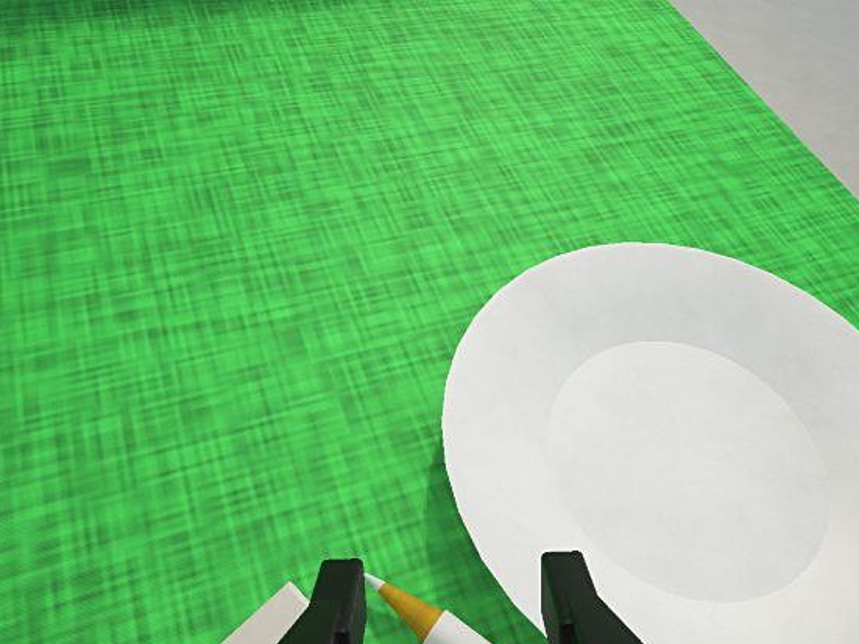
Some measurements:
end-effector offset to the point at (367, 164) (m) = left 0.037, up 0.090, forward 0.218
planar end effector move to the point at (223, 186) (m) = left 0.100, up 0.080
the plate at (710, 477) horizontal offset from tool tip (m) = right 0.096
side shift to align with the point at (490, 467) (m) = right 0.014
